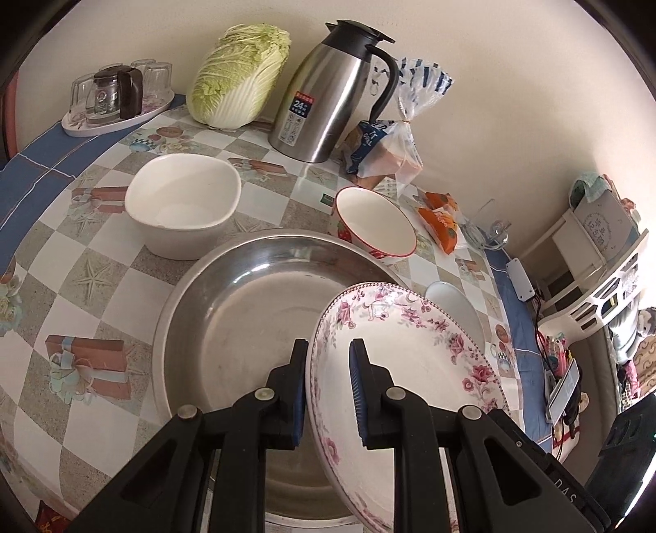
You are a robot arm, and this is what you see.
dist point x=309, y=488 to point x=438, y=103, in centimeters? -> 64
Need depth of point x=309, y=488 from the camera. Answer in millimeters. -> 128
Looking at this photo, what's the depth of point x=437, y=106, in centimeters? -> 41
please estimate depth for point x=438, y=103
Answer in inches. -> 16
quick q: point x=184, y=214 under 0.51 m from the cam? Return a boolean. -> true
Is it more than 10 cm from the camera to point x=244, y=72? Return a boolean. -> true
